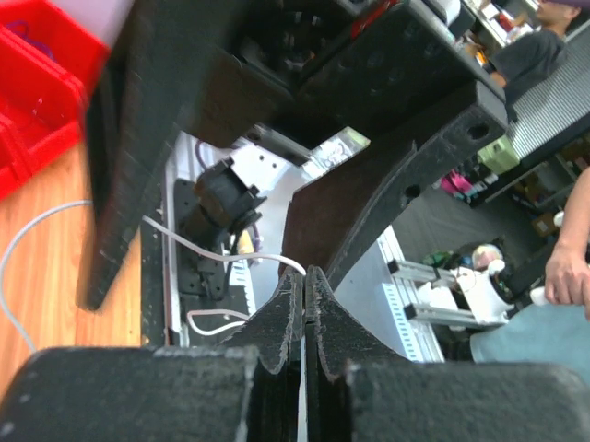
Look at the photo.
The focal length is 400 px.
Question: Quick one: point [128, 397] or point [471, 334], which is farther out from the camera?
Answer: point [471, 334]

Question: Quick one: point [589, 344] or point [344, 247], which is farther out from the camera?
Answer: point [589, 344]

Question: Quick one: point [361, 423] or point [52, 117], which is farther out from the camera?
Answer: point [52, 117]

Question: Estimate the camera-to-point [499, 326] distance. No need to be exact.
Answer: 100 centimeters

